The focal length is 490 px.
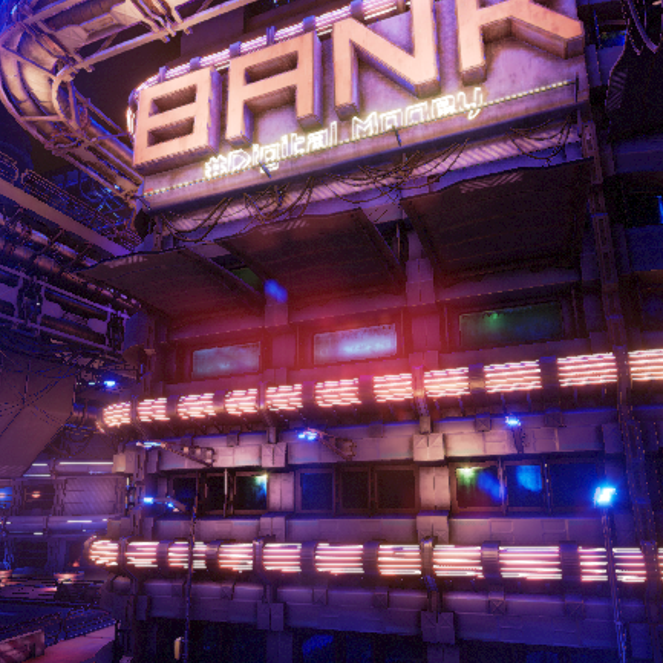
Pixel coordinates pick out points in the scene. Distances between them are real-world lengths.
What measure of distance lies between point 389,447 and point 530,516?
4.28 metres

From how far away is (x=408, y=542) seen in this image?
13.1 m

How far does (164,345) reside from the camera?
61.5ft

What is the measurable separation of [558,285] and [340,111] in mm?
8807

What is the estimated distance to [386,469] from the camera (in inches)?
571

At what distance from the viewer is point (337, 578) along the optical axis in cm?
1337

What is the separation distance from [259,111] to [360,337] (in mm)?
8930

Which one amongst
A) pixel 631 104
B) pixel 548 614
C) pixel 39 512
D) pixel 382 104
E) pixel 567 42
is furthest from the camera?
pixel 39 512

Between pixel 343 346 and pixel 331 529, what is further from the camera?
pixel 343 346

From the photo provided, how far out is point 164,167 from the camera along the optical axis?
19.4 meters

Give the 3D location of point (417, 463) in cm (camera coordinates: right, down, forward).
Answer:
(251, 384, 1369)

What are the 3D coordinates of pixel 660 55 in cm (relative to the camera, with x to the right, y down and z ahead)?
(755, -623, 1123)

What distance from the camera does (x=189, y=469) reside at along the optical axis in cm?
1678

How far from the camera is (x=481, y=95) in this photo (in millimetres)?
14974

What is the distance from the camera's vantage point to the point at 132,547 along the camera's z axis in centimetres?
1574

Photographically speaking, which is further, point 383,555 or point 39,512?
point 39,512

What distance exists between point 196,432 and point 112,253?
14.0 metres

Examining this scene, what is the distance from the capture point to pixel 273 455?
15443mm

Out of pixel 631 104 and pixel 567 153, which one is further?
pixel 567 153

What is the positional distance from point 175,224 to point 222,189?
278cm

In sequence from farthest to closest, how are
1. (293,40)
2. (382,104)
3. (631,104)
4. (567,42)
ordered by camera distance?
(293,40) > (382,104) > (567,42) > (631,104)

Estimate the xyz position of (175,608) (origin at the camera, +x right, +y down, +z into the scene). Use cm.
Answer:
(-497, 895, 1541)

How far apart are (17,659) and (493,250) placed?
23.0 metres
